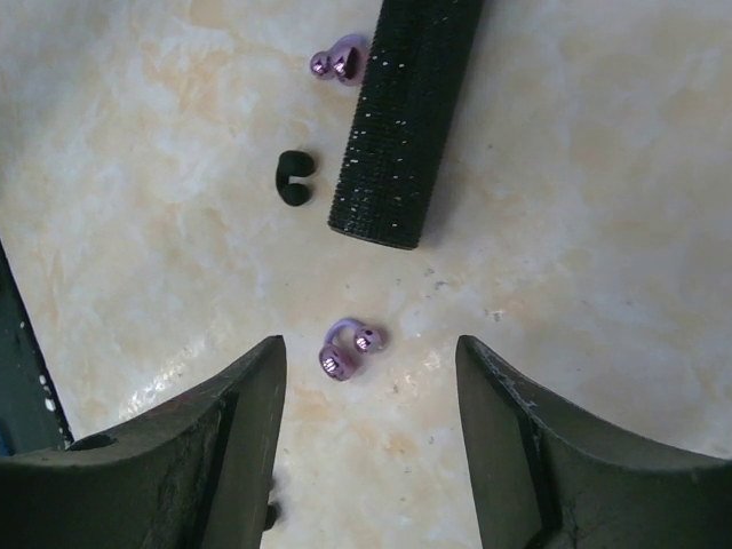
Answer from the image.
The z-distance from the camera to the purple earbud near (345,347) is 23.3 cm.
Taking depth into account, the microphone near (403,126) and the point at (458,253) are 5.8 cm apart.
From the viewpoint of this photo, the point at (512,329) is 19.7 cm away.
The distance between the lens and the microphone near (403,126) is 18.7 cm.
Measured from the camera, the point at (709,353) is 16.5 cm away.
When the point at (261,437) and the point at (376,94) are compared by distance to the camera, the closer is the point at (261,437).
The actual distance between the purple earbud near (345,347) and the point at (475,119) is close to 11.7 cm.
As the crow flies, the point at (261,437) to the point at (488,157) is 14.6 cm.
